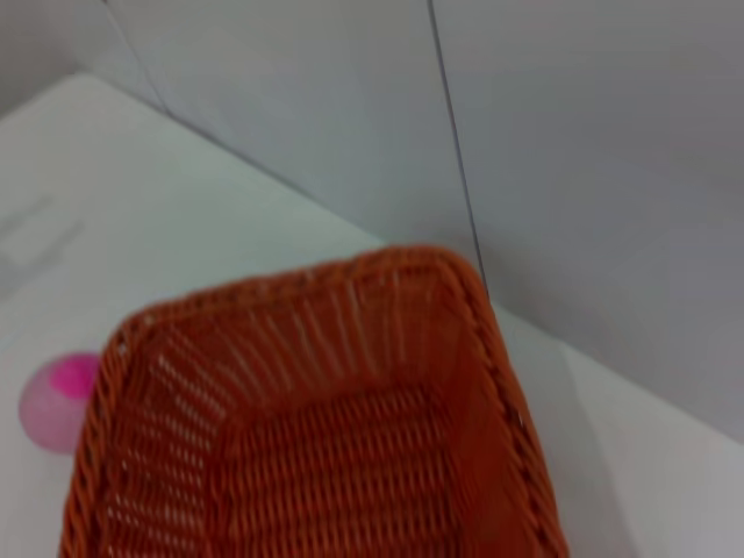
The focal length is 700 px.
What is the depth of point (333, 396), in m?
0.422
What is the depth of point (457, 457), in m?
0.369
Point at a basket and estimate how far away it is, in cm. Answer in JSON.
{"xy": [331, 409], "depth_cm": 41.6}
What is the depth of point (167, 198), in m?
0.597
